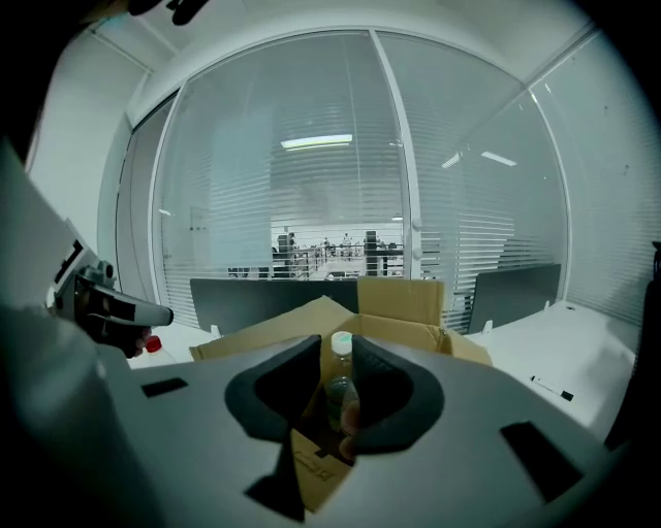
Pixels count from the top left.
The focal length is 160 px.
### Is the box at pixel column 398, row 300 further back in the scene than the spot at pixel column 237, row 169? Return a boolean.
False

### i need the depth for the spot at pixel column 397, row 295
28.0 cm

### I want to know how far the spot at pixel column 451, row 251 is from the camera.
47.2 cm

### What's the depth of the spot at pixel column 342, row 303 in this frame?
46.8 cm

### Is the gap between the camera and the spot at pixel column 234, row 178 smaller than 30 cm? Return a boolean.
False

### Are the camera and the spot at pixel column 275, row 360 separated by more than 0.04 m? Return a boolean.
True

